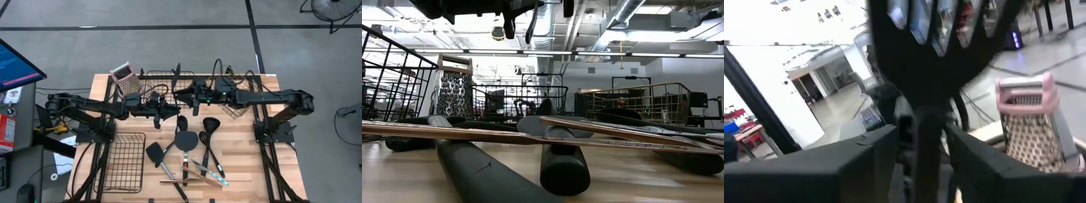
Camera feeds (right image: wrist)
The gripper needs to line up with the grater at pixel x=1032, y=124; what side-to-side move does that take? Right by 26.6 centimetres
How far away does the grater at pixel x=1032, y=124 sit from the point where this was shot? 39.8 centimetres
